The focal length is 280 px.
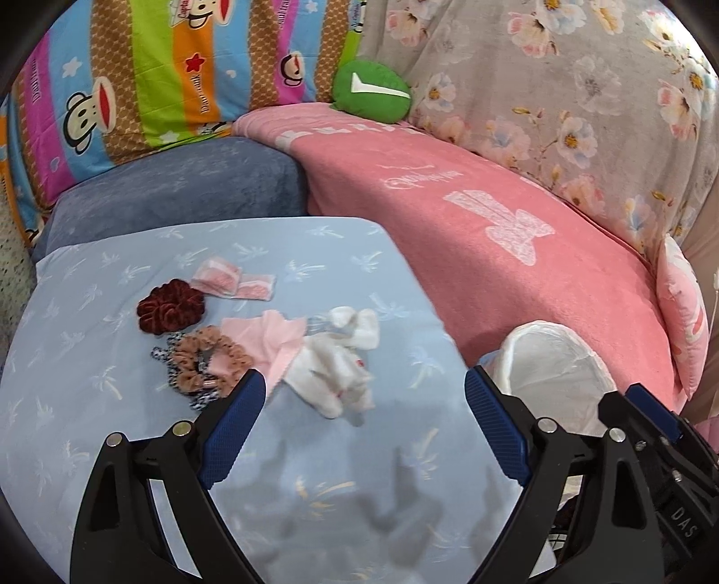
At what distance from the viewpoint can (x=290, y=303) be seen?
1.004 ft

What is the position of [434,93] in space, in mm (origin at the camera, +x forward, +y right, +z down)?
(886, 279, -818)

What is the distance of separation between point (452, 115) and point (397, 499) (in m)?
1.19

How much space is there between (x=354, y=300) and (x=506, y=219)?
1.273 feet

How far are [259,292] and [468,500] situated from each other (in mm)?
304

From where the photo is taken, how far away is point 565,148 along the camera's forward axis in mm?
661

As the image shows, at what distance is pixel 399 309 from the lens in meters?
0.33

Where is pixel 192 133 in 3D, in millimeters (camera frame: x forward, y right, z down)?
(681, -584, -540)

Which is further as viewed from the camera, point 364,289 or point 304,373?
point 364,289

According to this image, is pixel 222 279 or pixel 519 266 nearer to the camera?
pixel 222 279

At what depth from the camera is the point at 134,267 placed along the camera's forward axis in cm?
29.0

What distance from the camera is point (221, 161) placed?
60.8cm

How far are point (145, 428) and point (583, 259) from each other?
782 millimetres

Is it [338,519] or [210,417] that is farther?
[338,519]

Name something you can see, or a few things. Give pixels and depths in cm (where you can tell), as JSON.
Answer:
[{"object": "dark red scrunchie", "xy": [170, 306], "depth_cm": 23.4}, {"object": "pink cloth", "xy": [270, 337], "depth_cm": 24.2}, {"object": "light blue table", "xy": [315, 494], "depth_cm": 17.1}, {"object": "pink pillow", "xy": [683, 310]}, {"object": "green cushion", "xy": [371, 92], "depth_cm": 93.3}, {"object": "brown scrunchie", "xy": [202, 364], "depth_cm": 20.9}]

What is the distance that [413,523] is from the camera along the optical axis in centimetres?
16.3

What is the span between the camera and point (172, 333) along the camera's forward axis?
23.5 centimetres

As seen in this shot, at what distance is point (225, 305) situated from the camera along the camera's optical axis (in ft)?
0.93
